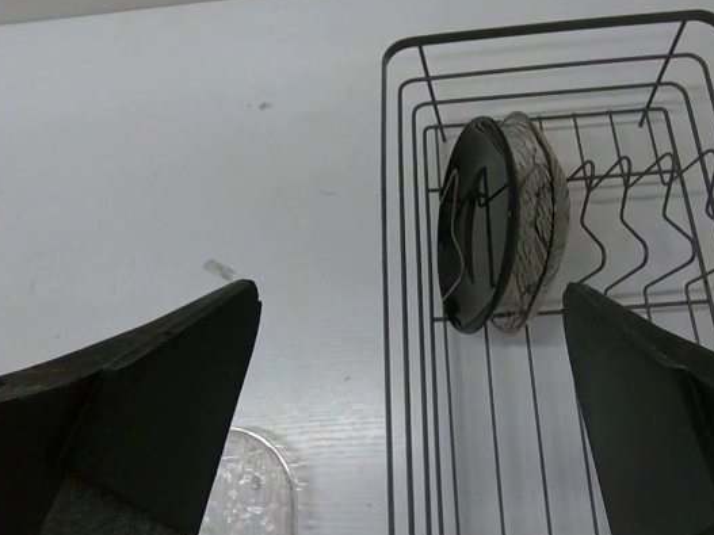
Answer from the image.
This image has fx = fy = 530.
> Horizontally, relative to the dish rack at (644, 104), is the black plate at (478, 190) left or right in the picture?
left
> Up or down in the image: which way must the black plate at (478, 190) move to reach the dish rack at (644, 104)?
up
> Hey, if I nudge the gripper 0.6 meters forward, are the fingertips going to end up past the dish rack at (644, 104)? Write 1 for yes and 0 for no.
1
